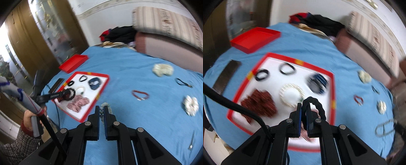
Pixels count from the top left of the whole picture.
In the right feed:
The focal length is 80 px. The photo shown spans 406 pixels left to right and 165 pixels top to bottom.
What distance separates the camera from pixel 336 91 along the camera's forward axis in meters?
0.277

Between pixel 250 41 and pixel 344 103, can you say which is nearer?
pixel 344 103

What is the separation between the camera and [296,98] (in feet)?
0.692

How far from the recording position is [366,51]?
1.431 ft

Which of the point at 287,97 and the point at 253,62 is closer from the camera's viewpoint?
the point at 287,97

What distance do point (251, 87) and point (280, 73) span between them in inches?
4.17

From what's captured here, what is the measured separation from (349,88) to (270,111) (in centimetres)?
32.0

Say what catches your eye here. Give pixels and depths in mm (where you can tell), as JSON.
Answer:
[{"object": "white bead bracelet", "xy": [292, 95]}, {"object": "red-rimmed white tray", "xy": [314, 66], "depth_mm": 277}, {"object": "dark blue bracelet", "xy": [318, 82]}, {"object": "dark red scrunchie", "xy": [260, 103], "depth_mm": 152}, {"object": "black fabric hair band", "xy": [317, 105]}]

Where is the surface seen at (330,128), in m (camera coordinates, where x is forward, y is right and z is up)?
(0.069, 0.028, -0.046)

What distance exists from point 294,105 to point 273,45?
1.023 feet

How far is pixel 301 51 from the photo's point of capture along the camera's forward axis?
340 millimetres

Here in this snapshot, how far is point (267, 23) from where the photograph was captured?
0.686 meters

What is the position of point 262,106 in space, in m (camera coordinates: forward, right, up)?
(0.151, -0.093, -0.049)

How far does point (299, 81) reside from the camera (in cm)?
24.8

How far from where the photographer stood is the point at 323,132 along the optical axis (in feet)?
0.203

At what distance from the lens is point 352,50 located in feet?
1.577

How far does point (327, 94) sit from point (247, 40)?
1.675ft

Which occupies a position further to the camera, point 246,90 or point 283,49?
point 283,49
